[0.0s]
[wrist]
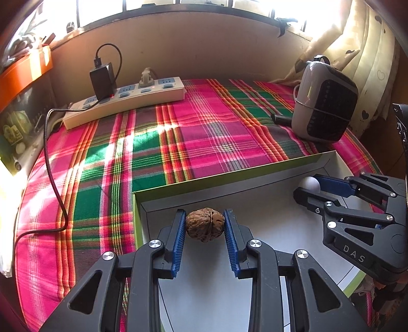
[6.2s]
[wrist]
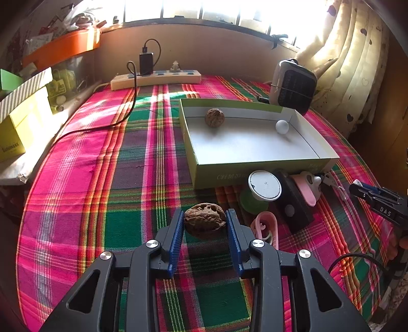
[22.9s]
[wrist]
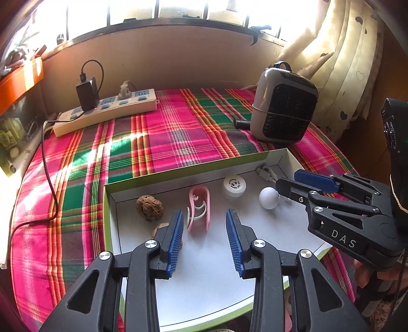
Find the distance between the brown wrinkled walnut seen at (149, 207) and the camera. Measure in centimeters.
13.5 centimeters

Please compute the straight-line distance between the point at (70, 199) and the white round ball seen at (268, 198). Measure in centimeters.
25.4 centimeters

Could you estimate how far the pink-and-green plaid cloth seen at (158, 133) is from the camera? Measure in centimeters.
25.2 centimeters

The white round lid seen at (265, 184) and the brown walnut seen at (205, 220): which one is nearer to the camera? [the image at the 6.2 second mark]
the brown walnut

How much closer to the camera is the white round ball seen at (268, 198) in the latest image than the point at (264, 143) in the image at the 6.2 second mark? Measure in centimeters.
6.2 centimeters

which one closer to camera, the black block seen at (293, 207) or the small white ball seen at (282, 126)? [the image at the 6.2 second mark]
the black block

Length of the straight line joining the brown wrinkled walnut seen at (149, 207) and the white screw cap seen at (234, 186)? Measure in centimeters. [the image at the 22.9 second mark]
9.2 centimeters

